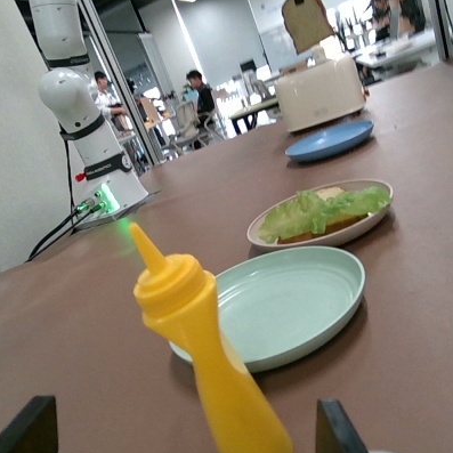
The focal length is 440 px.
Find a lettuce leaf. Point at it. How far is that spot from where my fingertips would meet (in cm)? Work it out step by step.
Where the fingertips would meet: at (190, 408), depth ≈ 16.4 cm
Lettuce leaf: at (304, 213), depth ≈ 55.4 cm
Forward = object depth − fingertip depth = 55.4 − 16.4 = 39.0 cm
Right of the fingertips ≈ 11.6 cm
Down from the fingertips ≈ -10.2 cm
Total distance = √(forward² + right² + down²) = √(39.0² + 11.6² + (-10.2)²) = 41.9 cm
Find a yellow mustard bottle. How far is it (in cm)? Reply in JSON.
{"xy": [175, 291], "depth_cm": 22.1}
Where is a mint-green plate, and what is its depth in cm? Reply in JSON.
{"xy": [289, 299], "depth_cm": 44.8}
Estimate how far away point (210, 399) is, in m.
0.243
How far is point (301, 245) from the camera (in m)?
0.511
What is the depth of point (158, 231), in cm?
90.3
